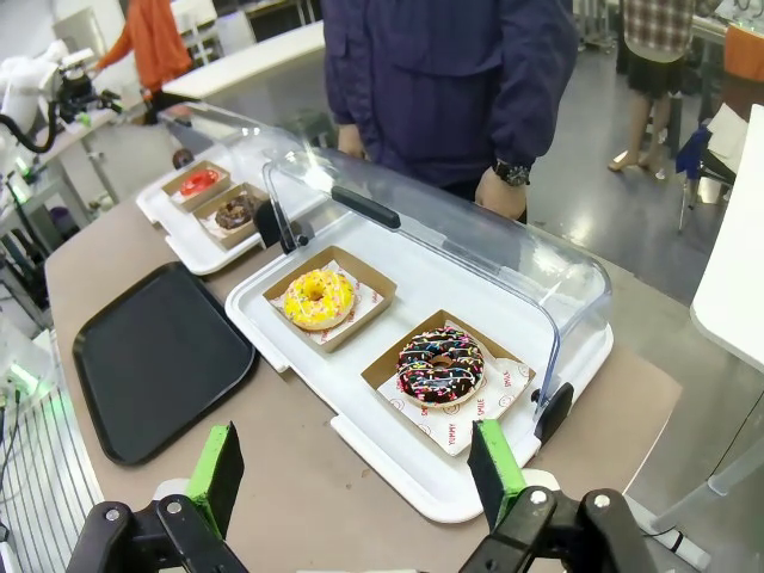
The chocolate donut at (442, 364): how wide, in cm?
About 9.1cm, judging by the image.
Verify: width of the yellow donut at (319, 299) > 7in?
no
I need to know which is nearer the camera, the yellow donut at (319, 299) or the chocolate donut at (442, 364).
The chocolate donut is closest.
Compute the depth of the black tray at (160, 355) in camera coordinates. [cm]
About 57.9cm from the camera.
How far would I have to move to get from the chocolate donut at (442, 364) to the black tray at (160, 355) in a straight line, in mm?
The distance is about 414mm.
